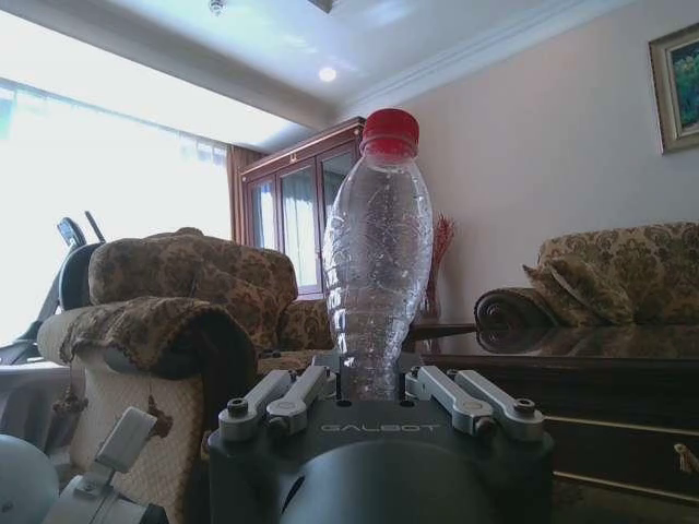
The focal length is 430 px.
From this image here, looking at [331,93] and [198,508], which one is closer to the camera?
[198,508]

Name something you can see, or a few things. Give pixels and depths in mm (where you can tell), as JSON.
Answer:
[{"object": "window", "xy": [99, 175]}, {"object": "small ceiling light", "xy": [328, 75], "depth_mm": 3481}]

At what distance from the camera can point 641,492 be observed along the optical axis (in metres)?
0.612

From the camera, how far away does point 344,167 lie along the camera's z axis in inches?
128.00

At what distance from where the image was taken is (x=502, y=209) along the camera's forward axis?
9.580 feet

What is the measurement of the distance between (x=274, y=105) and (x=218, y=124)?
0.542m

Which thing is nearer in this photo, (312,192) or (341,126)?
(341,126)

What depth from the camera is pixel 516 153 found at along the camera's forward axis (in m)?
2.876

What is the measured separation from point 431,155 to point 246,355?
2.543 meters

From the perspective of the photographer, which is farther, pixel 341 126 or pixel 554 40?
pixel 341 126

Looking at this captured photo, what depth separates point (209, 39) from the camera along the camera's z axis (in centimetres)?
295.7

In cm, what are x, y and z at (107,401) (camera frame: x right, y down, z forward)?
(-71.6, 41.3, 128.8)

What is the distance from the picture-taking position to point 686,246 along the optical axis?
2.020 m

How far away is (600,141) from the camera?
254.1 cm

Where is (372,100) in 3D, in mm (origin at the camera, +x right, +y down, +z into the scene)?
(253, -1429, 3710)

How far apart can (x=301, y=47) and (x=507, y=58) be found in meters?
1.454

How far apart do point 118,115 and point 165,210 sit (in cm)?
82.8

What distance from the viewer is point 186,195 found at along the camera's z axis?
3.827 m
